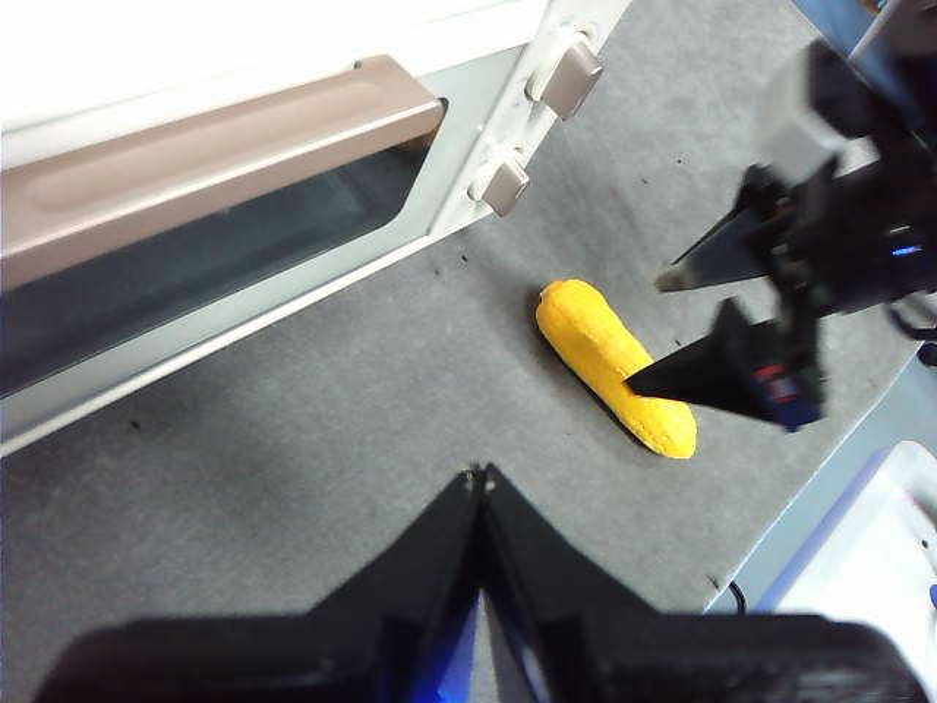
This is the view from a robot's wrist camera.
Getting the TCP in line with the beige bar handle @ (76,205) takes 9 centimetres left and 5 centimetres up.
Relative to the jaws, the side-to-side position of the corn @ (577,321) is 6 centimetres right.
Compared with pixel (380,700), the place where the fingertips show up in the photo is higher.
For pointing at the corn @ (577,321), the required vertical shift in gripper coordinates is down.
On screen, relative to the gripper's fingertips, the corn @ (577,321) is higher.
